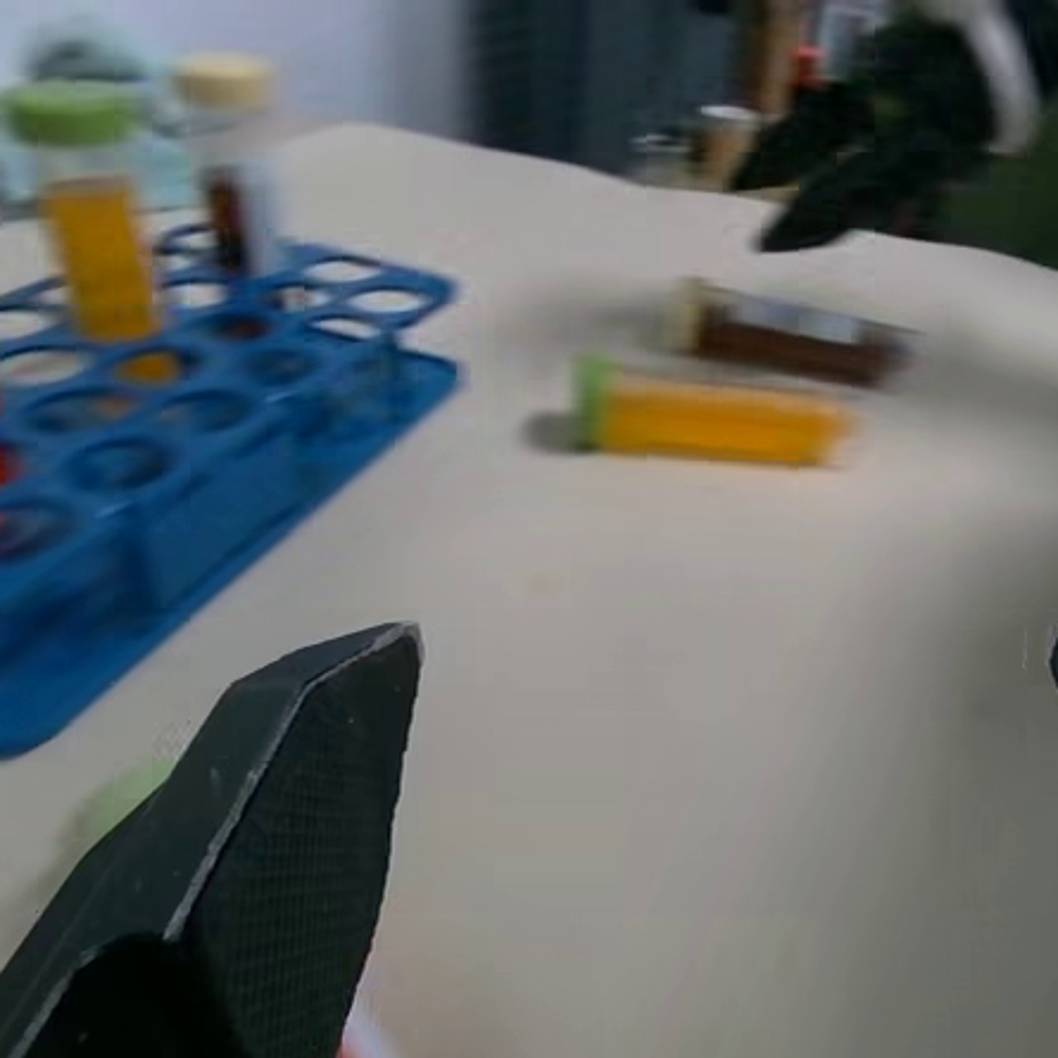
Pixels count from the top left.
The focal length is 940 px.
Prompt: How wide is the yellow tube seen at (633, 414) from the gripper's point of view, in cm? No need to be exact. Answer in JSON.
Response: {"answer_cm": 3}

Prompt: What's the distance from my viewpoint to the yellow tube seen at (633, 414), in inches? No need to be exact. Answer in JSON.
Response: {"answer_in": 14}

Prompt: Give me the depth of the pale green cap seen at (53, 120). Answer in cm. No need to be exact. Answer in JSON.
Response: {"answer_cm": 27}

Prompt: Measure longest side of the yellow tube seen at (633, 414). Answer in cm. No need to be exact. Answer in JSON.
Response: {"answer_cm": 10}

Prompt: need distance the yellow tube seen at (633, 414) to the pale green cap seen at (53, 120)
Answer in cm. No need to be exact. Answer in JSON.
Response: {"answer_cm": 20}

